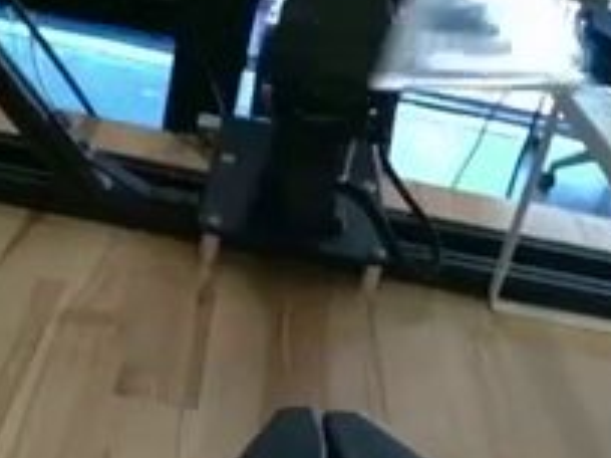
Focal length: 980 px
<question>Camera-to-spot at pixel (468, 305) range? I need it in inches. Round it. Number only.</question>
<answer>25</answer>
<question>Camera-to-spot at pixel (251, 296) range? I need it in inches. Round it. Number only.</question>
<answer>23</answer>
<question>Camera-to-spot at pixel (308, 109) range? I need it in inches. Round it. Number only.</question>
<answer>24</answer>
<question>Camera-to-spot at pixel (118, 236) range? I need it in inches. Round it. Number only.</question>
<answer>24</answer>
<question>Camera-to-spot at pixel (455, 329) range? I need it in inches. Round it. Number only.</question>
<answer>24</answer>
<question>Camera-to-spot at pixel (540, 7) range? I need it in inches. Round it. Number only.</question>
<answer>15</answer>
